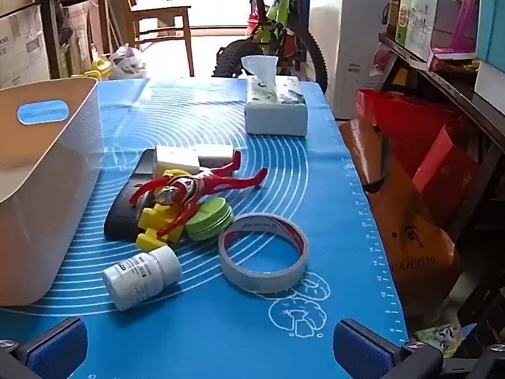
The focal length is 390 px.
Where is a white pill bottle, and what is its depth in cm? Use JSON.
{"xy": [144, 277], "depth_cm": 30.4}
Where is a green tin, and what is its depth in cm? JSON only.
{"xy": [212, 216], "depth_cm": 35.4}
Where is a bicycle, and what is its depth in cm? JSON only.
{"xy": [270, 21], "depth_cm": 103.8}
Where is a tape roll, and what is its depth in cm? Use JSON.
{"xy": [263, 259], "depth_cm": 35.9}
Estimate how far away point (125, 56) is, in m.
1.871
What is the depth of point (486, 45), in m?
0.617
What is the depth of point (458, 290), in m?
0.831
